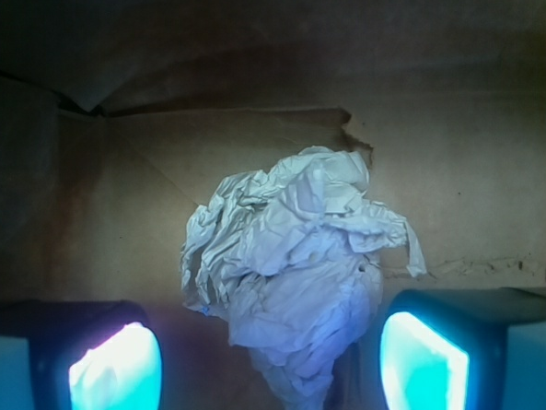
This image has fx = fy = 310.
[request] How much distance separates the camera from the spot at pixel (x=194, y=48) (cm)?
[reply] Depth: 9.4 cm.
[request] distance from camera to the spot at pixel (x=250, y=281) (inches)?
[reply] I'd estimate 2.9 in.
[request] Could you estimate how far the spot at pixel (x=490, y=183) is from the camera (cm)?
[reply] I'd estimate 10.9 cm.
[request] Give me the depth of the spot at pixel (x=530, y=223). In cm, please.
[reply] I'd estimate 10.8 cm.
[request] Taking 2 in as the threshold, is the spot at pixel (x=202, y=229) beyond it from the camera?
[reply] Yes.
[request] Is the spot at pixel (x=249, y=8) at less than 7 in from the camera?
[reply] Yes.
